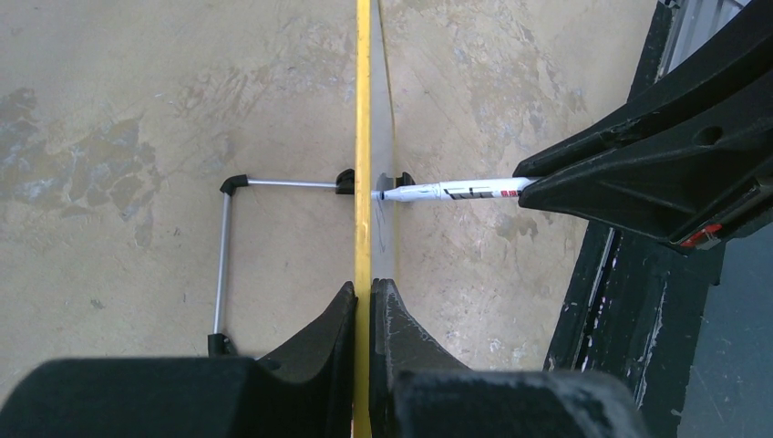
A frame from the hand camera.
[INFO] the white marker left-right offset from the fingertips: Right by 6.7 cm.
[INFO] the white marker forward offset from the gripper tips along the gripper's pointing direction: 6.7 cm.
